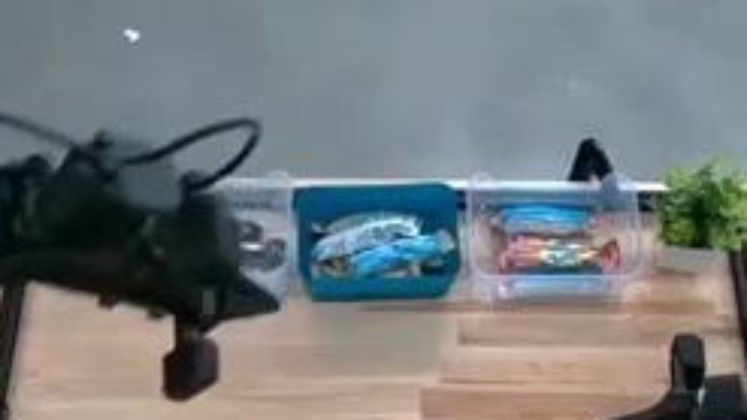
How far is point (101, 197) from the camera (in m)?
0.608
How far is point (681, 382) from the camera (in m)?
0.918
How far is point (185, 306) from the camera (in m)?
0.733
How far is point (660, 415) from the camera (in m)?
0.888
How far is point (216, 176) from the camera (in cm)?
76.1
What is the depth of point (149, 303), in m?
0.715
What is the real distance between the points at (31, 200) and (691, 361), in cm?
59.7
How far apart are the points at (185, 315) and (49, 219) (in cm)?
13.7
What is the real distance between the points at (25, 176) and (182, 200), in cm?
11.0
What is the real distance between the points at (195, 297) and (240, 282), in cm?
6.5
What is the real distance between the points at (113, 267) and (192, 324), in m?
0.081
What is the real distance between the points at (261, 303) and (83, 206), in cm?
19.7
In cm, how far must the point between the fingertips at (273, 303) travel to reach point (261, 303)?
2.2
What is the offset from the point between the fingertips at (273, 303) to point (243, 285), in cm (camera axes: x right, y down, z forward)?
-2.1, -1.3, -3.0
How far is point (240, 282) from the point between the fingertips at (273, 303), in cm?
4.4
